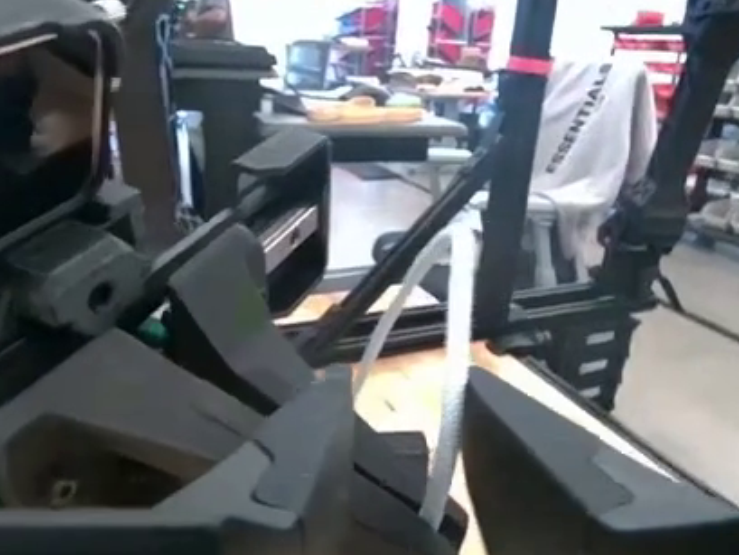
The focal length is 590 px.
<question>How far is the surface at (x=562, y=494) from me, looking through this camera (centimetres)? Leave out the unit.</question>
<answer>6.6</answer>
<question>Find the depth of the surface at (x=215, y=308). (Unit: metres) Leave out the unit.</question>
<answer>0.124</answer>
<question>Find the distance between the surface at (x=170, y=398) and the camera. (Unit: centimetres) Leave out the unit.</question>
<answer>10.3</answer>
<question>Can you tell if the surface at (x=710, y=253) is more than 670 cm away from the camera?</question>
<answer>no</answer>
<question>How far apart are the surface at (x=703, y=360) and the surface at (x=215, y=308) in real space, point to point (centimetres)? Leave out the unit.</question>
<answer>240.1</answer>
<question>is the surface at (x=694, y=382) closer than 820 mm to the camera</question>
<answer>no</answer>
